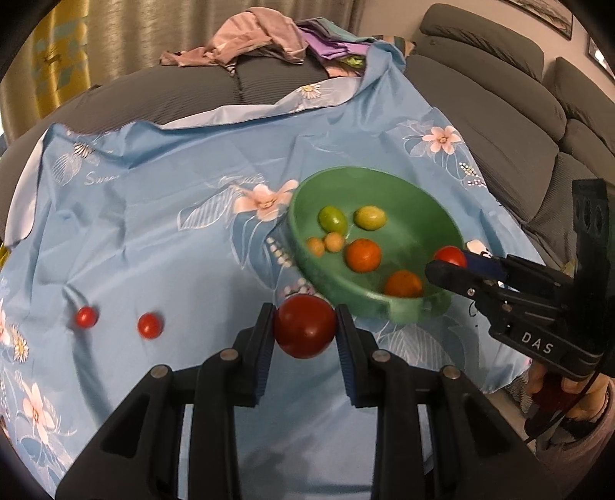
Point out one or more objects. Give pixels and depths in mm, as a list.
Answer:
- dark red tomato (306, 325): 101 mm

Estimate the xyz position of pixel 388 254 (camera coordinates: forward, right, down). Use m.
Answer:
(0.311, 0.110, 0.004)

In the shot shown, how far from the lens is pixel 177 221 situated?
0.27 meters

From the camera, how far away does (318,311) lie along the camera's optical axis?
10.6cm

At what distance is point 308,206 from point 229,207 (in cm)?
10.6

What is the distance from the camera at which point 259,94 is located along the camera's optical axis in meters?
0.49

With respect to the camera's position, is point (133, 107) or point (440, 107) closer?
point (133, 107)

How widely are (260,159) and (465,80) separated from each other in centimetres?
80.9

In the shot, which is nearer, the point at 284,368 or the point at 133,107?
the point at 284,368

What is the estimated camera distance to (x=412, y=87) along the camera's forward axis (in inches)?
22.10

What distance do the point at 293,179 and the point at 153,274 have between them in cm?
24.8

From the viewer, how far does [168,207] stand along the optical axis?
307 mm

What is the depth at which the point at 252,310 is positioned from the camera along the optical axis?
24.1cm

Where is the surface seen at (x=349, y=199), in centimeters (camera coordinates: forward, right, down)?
(32.9, 5.9, -7.4)

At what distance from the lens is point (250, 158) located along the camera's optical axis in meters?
0.41

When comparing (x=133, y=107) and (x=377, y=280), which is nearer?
(x=377, y=280)

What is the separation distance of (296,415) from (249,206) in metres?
0.25

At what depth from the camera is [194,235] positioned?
0.28m
